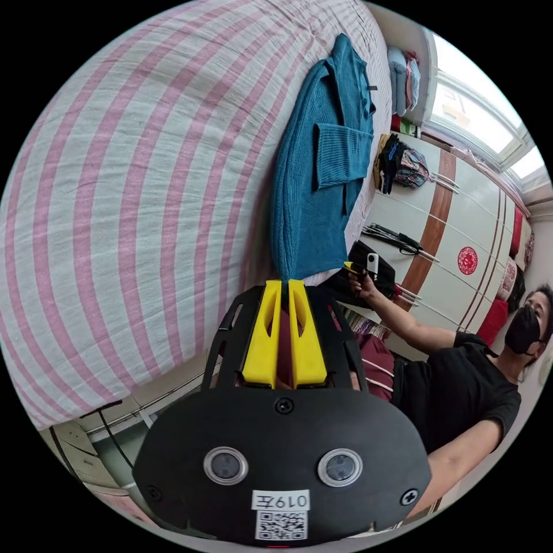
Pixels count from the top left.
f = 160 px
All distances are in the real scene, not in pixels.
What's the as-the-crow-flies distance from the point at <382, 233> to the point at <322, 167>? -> 186.1 centimeters
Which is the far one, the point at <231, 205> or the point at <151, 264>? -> the point at <231, 205>
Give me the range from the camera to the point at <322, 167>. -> 28.6 centimeters
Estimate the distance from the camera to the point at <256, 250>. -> 24.9 centimeters
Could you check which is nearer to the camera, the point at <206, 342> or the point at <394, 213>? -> the point at <206, 342>
